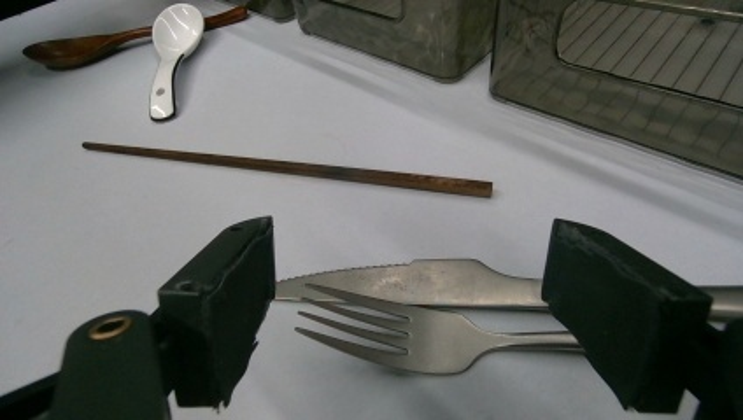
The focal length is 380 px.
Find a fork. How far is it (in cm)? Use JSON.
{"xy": [437, 342], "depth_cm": 13.2}
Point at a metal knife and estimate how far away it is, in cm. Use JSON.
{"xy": [452, 284], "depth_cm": 14.6}
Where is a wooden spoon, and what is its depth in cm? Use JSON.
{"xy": [70, 53], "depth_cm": 31.2}
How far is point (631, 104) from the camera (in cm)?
16.7
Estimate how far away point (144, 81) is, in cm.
29.1
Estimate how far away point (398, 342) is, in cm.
13.4
